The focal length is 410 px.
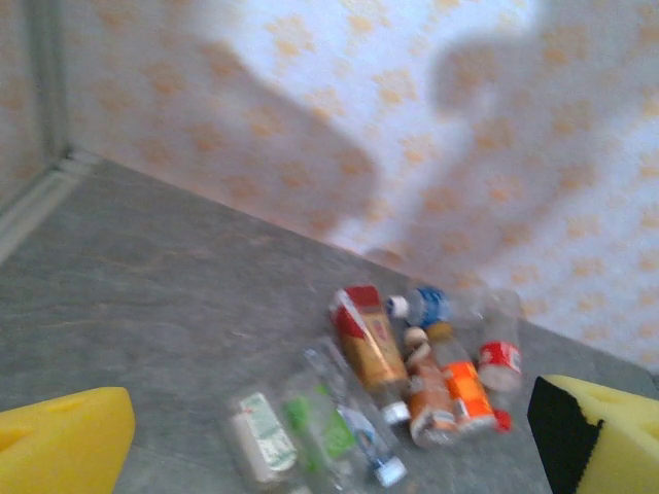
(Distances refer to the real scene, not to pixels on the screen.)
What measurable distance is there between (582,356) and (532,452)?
11.07 inches

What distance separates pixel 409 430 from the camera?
532 millimetres

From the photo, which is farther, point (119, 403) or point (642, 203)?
point (642, 203)

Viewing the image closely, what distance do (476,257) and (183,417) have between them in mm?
508

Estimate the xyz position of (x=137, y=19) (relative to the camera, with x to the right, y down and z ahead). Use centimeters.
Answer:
(-23.1, -28.3, 49.5)

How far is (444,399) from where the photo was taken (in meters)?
0.510

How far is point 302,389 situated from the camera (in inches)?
17.77

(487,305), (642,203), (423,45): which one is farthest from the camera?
(487,305)

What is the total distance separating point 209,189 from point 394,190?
0.978 feet

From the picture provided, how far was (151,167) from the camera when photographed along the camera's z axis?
64.4 cm

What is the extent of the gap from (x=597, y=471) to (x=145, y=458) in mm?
438

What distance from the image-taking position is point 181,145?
614mm

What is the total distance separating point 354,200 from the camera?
639 mm

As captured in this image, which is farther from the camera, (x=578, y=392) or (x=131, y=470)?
(x=131, y=470)

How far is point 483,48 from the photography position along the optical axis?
46.3cm

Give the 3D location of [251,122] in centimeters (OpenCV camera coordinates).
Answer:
(-10.3, -17.7, 57.3)

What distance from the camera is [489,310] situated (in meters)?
0.703

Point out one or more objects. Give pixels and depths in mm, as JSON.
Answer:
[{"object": "red-and-gold bottle", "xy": [366, 340], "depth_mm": 525}]
